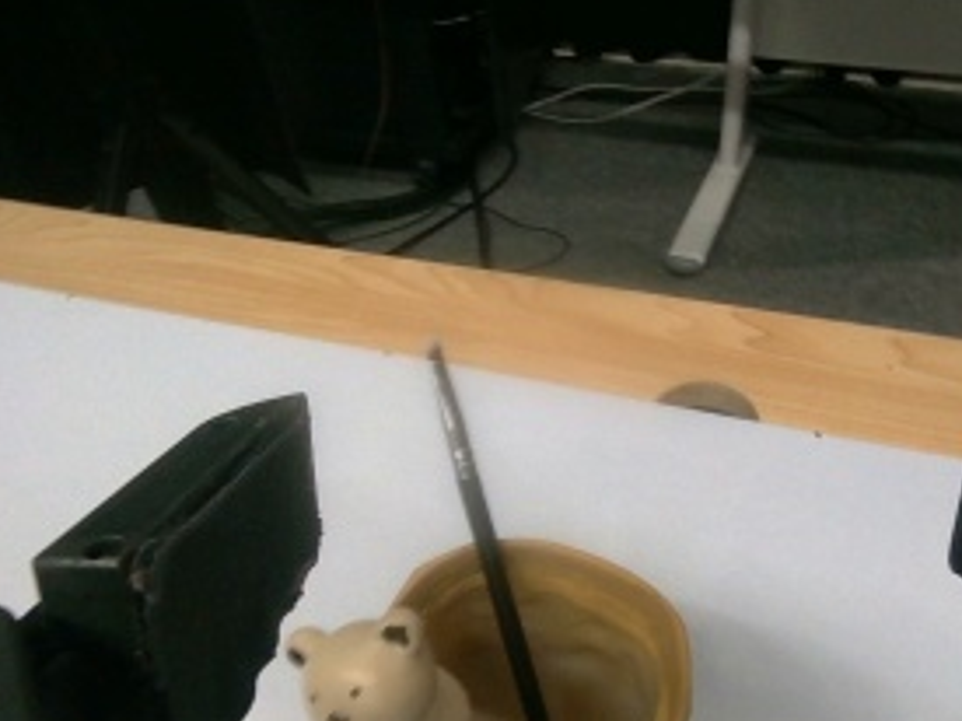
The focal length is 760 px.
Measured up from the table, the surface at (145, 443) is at 0.0 centimetres.
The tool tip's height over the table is 15.7 centimetres.
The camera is 24.5 centimetres above the table.
